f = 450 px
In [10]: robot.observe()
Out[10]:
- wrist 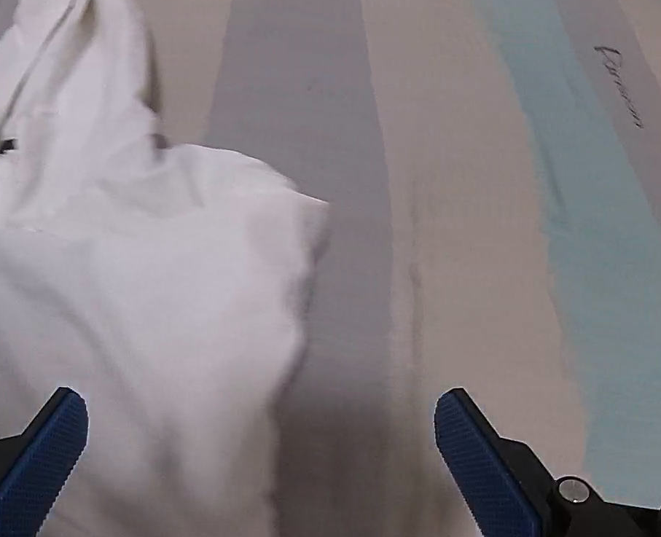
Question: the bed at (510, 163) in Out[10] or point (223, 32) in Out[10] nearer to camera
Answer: The bed at (510, 163) in Out[10].

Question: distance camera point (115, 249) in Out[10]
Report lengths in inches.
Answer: Approx. 10.4 inches.

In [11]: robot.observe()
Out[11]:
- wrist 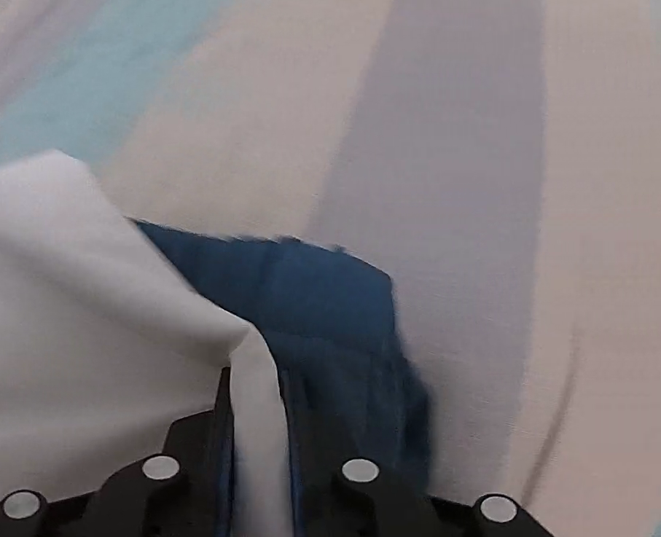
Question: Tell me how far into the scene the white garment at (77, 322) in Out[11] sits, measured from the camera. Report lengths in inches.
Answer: Approx. 5.0 inches.

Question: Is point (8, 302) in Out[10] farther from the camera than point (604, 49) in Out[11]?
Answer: No.

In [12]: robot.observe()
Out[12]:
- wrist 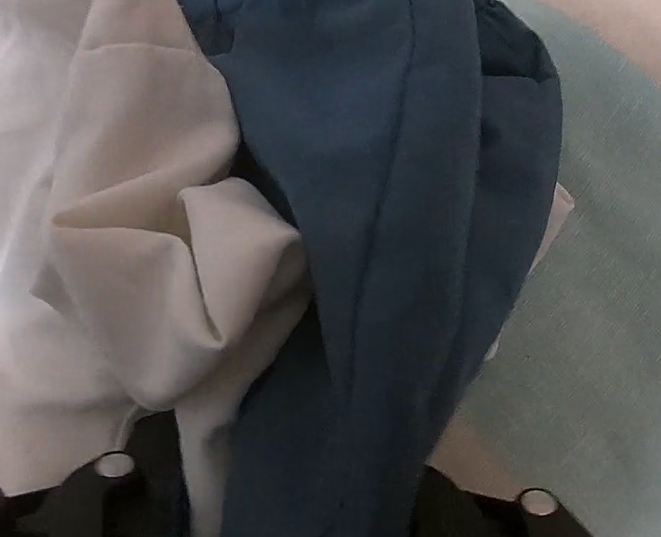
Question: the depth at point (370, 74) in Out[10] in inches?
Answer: Approx. 14.7 inches.

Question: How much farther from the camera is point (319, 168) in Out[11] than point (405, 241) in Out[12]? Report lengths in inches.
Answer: 8.5 inches.

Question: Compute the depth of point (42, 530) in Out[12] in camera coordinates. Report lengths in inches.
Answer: Approx. 2.2 inches.

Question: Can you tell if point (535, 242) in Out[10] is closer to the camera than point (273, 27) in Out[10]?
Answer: Yes.

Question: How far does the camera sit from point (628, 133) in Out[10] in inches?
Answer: Approx. 15.1 inches.

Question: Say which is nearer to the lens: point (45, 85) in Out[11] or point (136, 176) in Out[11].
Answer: Point (136, 176) in Out[11].

